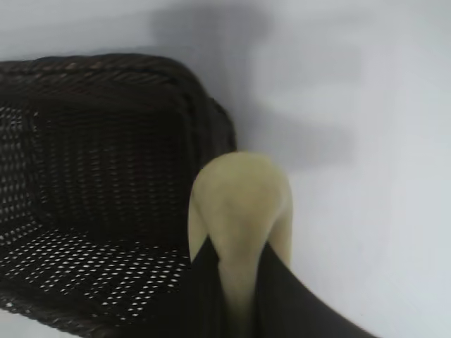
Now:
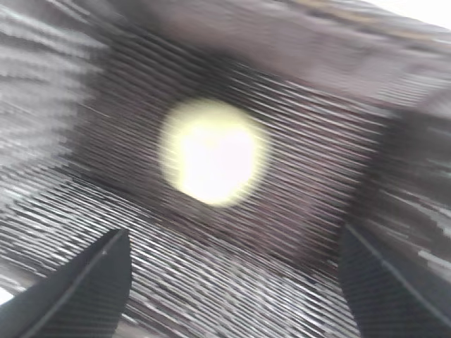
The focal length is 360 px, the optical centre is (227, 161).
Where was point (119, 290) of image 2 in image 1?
on the gripper
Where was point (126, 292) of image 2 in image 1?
on the gripper
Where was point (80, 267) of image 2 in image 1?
on the gripper
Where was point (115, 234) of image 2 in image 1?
on the gripper
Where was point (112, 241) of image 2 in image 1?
on the gripper
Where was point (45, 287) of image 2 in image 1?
on the gripper
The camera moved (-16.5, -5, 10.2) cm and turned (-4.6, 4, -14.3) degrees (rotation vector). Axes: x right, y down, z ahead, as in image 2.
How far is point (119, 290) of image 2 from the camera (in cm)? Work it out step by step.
In image 1: it moves with the camera, so can't triangulate
Depth by eye ≈ 11.1 cm
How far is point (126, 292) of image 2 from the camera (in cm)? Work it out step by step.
In image 1: it moves with the camera, so can't triangulate
Depth by eye ≈ 11.6 cm
